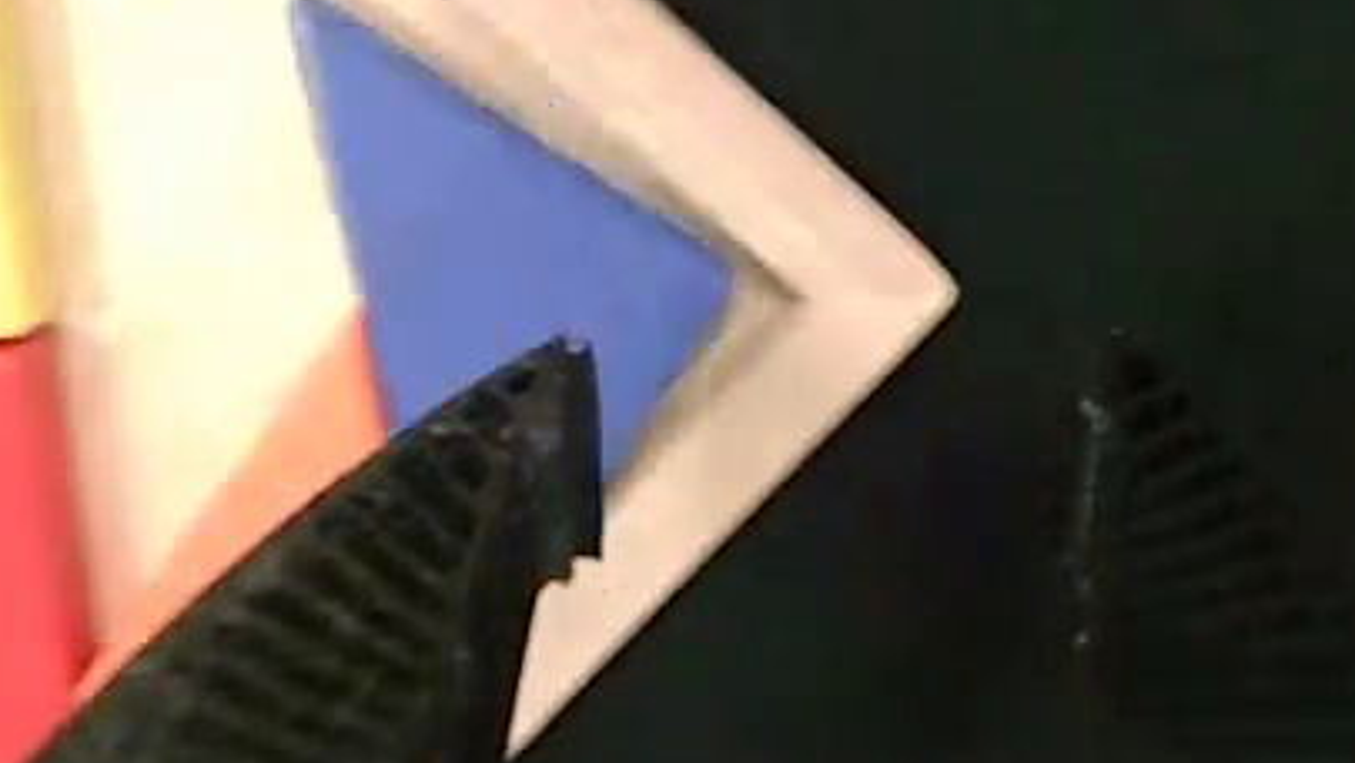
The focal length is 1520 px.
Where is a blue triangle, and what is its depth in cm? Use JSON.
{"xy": [493, 232], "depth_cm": 14.4}
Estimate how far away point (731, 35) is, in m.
0.145
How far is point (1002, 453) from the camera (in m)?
0.158
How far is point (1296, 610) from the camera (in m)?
0.098
